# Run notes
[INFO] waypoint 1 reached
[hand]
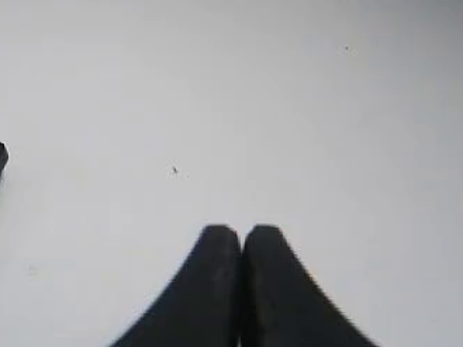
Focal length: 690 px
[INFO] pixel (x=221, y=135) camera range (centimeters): 45.5
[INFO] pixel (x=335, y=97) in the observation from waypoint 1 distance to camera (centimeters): 50.1
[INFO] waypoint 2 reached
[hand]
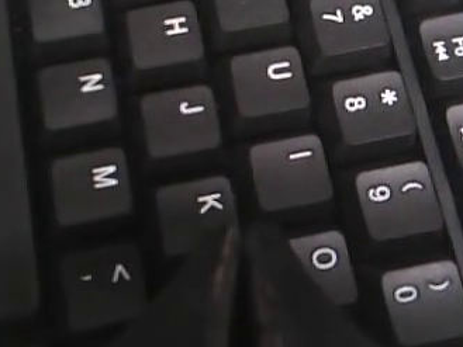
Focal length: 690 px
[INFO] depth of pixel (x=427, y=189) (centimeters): 13.4
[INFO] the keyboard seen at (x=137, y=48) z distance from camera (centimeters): 14.0
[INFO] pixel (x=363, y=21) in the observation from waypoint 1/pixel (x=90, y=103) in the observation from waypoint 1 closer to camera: pixel (x=90, y=103) in the observation from waypoint 1
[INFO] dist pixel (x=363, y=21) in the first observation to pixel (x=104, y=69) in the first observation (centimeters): 23.8
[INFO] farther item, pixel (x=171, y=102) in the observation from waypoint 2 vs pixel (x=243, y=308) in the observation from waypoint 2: pixel (x=171, y=102) in the observation from waypoint 2
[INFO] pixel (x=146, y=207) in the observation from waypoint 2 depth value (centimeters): 13.4
